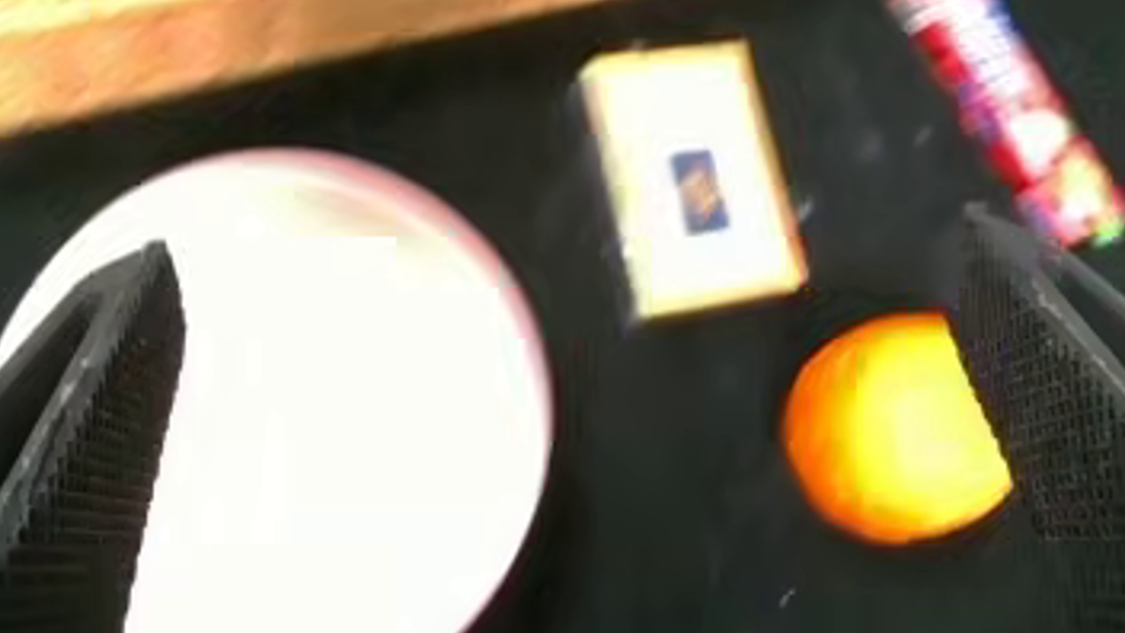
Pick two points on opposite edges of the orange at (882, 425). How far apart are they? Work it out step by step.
Actual size ≈ 6.7 cm
Edges: (844, 336), (929, 536)
Size in the image = √((929 − 844)² + (536 − 336)²) = 217 px
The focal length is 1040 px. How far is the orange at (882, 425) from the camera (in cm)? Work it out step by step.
Distance = focal length × actual size / size in the image = 1040 × 6.7 / 217 = 32.1 cm
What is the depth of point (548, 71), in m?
0.390
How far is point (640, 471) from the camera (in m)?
0.360
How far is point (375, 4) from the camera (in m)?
0.346
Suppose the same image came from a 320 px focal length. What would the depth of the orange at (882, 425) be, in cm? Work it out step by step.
Distance = focal length × actual size / size in the image = 320 × 6.7 / 217 = 9.9 cm
